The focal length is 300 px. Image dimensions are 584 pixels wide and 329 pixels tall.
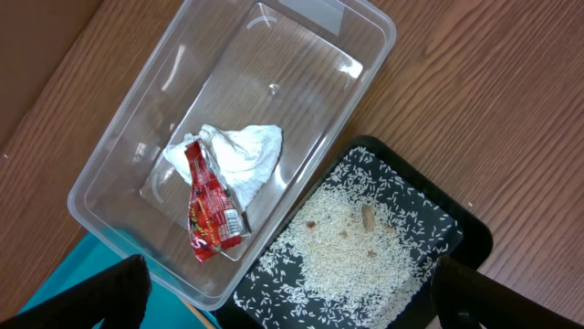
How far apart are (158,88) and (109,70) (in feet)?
0.46

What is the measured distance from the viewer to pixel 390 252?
34.8 centimetres

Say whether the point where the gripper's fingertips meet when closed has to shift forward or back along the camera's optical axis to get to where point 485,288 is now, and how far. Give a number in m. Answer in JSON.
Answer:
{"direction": "back", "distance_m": 0.024}

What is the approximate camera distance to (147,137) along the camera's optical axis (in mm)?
341

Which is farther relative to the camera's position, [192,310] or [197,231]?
[192,310]

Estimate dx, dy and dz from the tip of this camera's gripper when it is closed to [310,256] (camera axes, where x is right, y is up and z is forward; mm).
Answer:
(26, -77, 263)

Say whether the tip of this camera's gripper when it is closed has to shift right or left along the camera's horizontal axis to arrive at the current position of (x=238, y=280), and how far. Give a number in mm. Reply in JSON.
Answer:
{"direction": "left", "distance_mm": 48}

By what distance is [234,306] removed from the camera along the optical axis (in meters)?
0.36

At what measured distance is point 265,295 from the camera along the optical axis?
0.36 metres

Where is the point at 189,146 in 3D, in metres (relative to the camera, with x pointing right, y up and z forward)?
(-0.106, 0.018, 0.315)

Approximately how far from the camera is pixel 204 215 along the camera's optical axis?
33.8 centimetres

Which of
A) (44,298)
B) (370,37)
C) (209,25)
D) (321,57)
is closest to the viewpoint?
(370,37)

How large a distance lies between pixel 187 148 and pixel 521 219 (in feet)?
1.26

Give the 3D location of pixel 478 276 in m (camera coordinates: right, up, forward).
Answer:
(0.049, -0.029, 0.076)

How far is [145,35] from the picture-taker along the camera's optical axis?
1.261 feet

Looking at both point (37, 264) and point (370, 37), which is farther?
point (37, 264)

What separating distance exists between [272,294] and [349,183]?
0.17 meters

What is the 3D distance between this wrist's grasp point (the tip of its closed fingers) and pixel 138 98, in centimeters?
25.9

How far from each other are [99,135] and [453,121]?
1.473 feet

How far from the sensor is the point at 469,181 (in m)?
0.34

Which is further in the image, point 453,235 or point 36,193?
point 36,193

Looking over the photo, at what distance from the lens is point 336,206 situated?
0.35 meters

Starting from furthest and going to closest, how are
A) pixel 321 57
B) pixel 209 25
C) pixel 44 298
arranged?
pixel 44 298, pixel 321 57, pixel 209 25

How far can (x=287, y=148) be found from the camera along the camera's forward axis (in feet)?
1.20

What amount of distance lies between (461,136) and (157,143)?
14.38 inches

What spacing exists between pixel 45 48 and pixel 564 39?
0.62 metres

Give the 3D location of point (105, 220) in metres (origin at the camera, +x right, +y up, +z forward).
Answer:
(-0.188, -0.059, 0.301)
